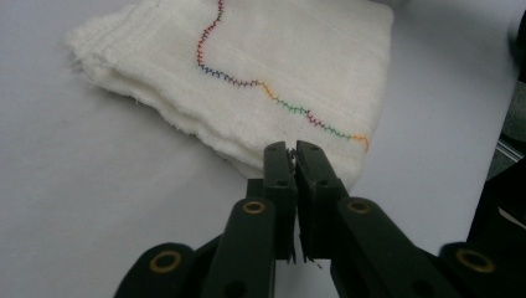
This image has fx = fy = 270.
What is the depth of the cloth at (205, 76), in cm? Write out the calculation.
Physical size ≈ 16.0 cm
Endpoints: (81, 63), (384, 96)
Size in the image = √((384 − 81)² + (96 − 63)²) = 305 px
Distance = focal length × physical size / size in the image = 270 × 16.0 / 305 = 14.2 cm
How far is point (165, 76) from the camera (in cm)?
12.6
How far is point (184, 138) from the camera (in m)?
0.12
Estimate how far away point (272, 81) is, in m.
0.14
